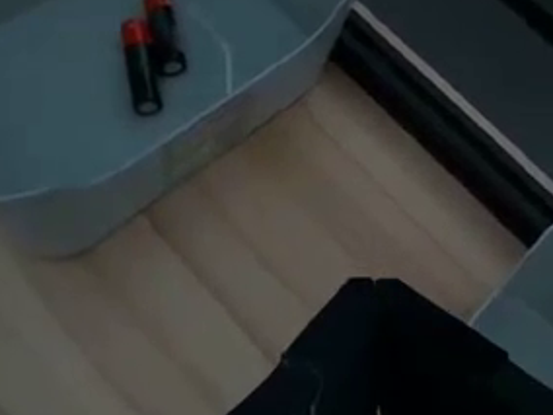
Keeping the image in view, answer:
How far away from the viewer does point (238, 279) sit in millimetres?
283

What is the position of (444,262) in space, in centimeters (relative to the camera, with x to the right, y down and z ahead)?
(8.0, 2.6, 29.5)

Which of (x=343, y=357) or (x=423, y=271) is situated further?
(x=423, y=271)

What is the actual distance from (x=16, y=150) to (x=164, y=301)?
100 millimetres

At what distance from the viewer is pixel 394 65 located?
1.047 feet

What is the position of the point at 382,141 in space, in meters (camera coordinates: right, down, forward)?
(0.055, -0.034, 0.319)

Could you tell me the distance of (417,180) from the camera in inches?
12.30

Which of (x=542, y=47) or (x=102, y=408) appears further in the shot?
(x=542, y=47)

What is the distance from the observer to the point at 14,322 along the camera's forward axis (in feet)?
0.874

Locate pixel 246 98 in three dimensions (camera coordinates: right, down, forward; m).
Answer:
(-0.013, -0.047, 0.273)

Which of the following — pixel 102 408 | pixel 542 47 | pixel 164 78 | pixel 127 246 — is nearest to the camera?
pixel 102 408

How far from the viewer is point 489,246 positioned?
301mm

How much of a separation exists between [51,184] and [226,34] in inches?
4.68

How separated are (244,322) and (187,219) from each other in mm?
55

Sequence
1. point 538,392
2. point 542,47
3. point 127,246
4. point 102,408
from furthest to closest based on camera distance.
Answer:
point 542,47, point 127,246, point 102,408, point 538,392

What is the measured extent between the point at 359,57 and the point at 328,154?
5.4cm

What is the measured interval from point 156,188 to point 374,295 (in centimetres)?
19.8

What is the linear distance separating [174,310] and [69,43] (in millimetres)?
149

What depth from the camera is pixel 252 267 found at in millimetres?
286

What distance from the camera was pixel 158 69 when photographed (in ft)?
1.043

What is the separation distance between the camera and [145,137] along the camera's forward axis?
30.4 centimetres

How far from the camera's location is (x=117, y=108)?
1.017 feet

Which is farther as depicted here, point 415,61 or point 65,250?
point 415,61
